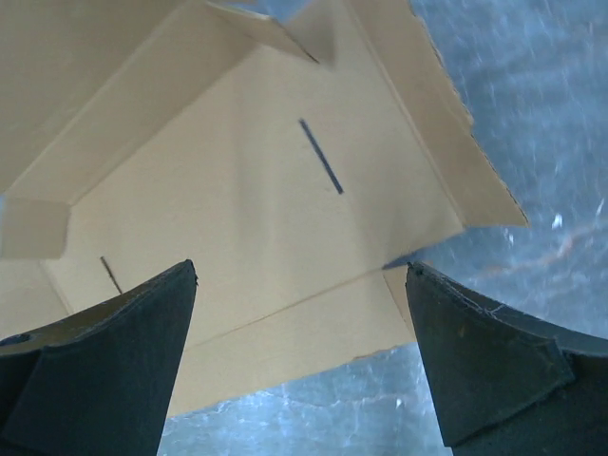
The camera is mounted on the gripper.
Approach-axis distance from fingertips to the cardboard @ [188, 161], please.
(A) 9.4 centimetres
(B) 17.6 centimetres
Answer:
B
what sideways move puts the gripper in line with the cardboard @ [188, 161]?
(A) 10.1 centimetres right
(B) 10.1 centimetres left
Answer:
B
